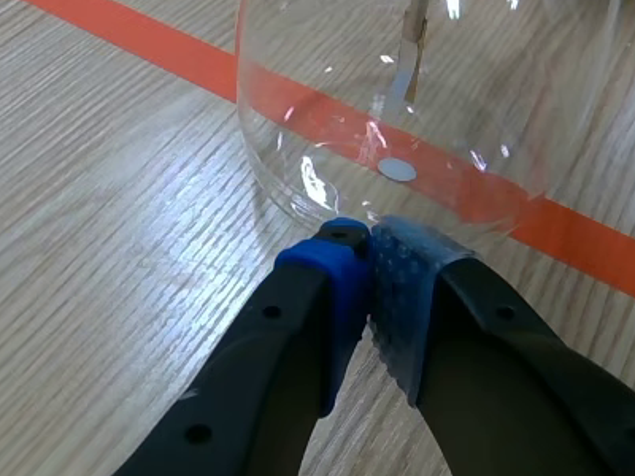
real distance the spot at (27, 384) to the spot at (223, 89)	115 mm
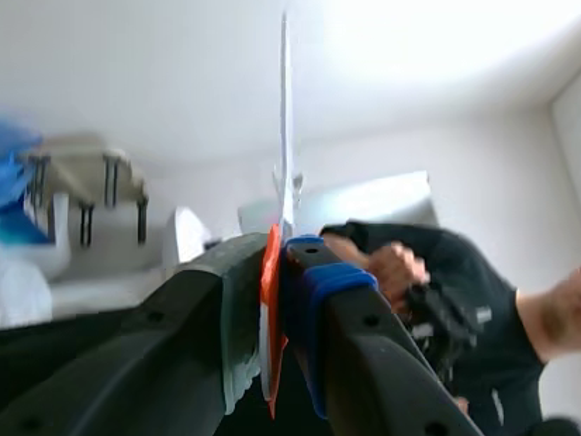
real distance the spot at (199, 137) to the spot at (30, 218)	644 mm
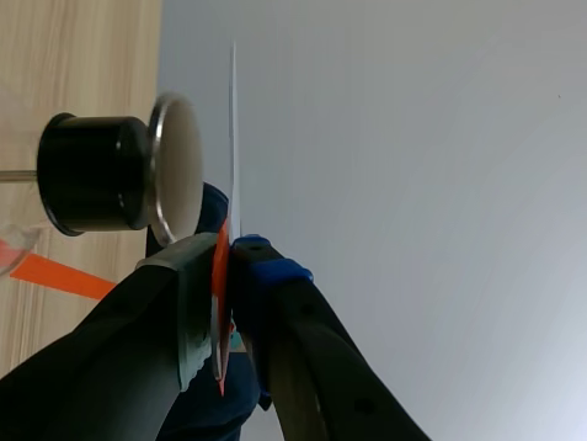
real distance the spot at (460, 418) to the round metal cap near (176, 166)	1341 mm
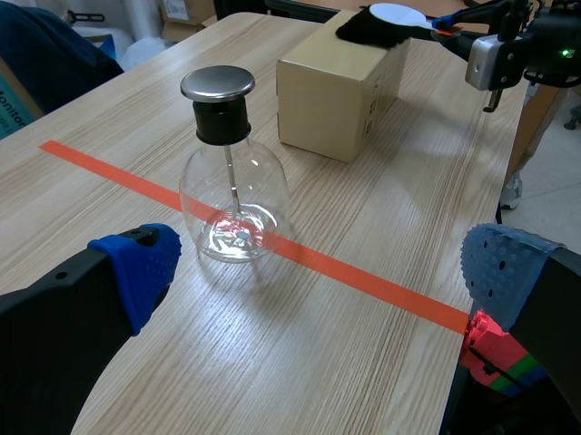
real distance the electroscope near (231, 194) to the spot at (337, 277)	116 mm
